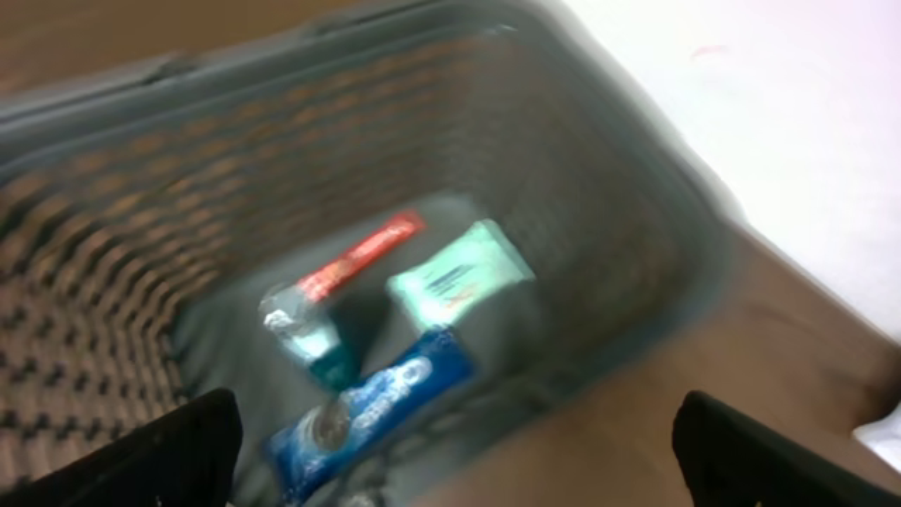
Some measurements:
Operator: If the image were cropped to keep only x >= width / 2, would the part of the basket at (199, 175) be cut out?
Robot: yes
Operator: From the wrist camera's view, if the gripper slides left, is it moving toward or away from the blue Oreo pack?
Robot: toward
